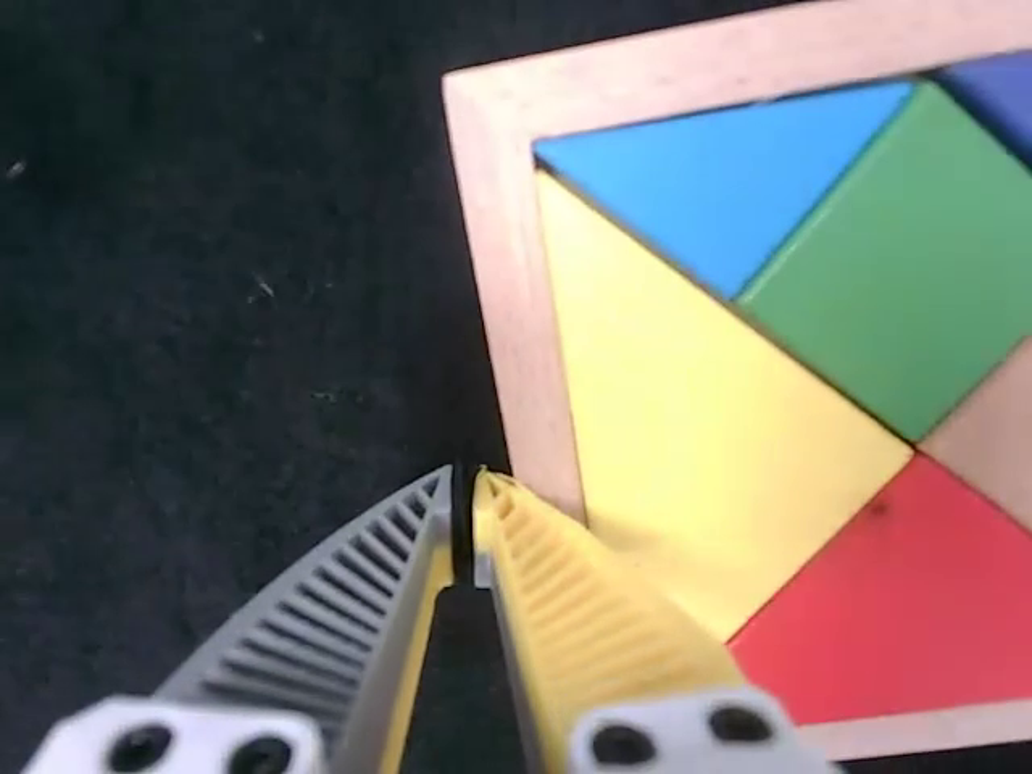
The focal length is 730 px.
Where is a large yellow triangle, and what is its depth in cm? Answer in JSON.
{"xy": [694, 470], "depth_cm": 11.3}
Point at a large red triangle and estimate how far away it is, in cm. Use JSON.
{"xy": [902, 621], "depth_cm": 12.0}
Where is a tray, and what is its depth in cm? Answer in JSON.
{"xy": [508, 291], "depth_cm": 10.6}
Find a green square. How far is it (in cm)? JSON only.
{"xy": [902, 291], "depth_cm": 10.3}
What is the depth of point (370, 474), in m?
0.118
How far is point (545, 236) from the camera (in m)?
0.104
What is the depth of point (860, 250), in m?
0.102
